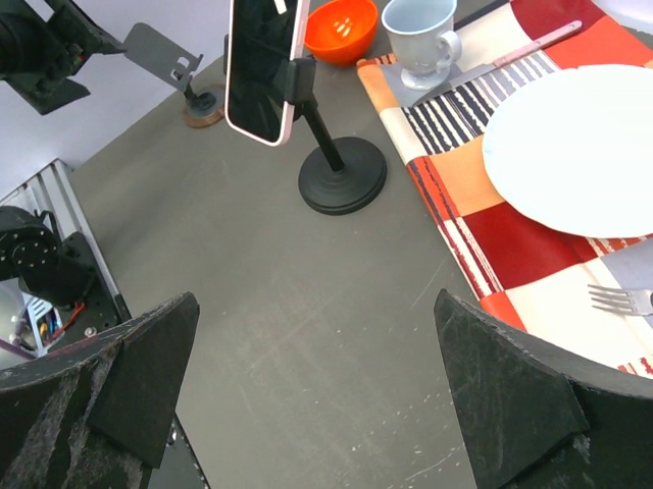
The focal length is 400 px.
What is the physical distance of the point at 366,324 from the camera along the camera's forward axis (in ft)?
1.351

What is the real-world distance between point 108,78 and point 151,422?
741mm

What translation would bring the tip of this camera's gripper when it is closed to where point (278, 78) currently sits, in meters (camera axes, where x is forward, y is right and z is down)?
(0.177, -0.036, -0.159)

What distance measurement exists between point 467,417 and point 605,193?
364mm

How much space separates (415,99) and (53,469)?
54.0 centimetres

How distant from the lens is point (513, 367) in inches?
3.57

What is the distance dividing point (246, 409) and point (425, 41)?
0.453 m

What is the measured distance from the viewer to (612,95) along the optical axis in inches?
16.38

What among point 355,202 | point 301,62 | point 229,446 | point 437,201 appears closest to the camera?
point 301,62

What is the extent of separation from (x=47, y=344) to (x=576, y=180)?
2.166 feet

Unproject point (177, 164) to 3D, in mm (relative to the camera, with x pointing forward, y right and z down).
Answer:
(615, -231, -129)

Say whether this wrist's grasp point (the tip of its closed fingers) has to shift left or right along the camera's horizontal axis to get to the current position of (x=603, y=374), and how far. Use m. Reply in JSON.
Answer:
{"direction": "right", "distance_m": 0.059}

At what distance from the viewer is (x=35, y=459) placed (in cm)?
6.5

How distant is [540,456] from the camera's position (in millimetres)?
80

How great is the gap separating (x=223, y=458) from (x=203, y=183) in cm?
36.3

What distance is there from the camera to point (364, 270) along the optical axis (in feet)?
1.444

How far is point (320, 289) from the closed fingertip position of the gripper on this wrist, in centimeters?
29.7

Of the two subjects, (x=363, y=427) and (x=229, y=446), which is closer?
(x=363, y=427)

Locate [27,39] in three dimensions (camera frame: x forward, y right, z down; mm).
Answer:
(398, -301, -210)

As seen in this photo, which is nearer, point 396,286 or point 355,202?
point 396,286

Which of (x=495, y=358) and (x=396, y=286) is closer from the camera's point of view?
(x=495, y=358)

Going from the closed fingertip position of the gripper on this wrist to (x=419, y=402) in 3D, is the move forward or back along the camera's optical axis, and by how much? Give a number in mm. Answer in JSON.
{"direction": "forward", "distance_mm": 214}

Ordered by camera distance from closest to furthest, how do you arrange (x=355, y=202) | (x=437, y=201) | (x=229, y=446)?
1. (x=229, y=446)
2. (x=437, y=201)
3. (x=355, y=202)

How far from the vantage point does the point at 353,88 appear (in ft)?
1.895

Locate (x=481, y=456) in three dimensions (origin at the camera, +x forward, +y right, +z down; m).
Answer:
(0.109, 0.043, 0.058)

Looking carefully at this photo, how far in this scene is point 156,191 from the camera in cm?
60.2

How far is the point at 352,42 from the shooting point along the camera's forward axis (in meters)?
0.542
